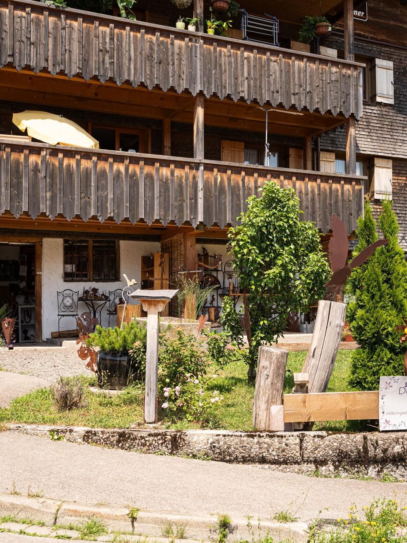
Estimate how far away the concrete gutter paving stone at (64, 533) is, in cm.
497.7
